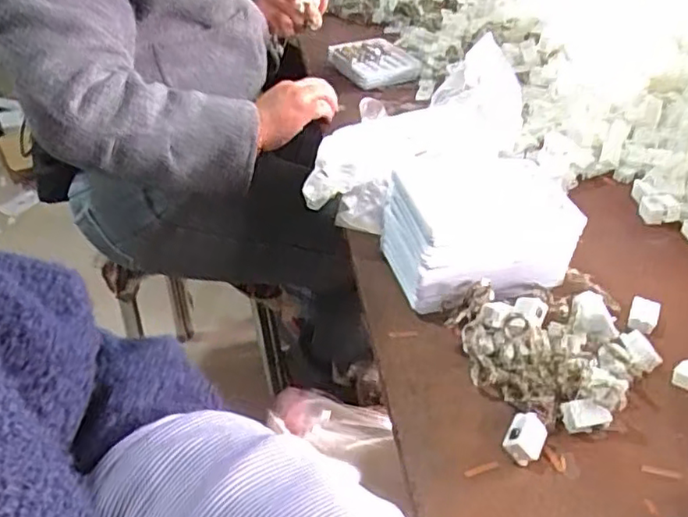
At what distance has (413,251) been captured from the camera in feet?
1.57

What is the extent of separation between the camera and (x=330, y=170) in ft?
1.85

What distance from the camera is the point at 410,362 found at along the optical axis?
1.513 ft

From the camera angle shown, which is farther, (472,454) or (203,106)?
(203,106)

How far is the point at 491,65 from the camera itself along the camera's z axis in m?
0.61

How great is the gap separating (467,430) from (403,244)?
15.6cm

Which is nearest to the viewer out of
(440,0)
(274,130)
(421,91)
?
(274,130)

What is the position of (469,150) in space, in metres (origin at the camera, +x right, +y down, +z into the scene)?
(0.129, -0.111, 0.640)

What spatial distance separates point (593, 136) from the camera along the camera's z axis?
0.70 m

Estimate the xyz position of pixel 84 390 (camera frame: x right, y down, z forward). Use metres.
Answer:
(-0.125, 0.064, 0.298)

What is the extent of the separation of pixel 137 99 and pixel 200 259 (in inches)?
12.07

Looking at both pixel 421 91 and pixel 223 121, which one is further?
pixel 421 91

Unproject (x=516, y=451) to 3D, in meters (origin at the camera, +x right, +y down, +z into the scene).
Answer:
(0.106, 0.119, 0.383)

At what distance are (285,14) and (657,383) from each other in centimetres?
81.7

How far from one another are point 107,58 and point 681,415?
65.7 centimetres

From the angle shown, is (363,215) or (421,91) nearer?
(363,215)

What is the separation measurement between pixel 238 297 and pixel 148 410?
4.122 feet

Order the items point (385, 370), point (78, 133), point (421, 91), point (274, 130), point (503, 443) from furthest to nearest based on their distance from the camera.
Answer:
point (421, 91) → point (274, 130) → point (78, 133) → point (385, 370) → point (503, 443)

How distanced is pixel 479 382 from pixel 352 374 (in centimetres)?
44.5

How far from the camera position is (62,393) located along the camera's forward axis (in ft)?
0.94

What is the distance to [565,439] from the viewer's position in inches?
15.90

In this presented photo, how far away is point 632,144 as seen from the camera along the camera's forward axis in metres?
0.70

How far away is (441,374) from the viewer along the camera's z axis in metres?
0.45
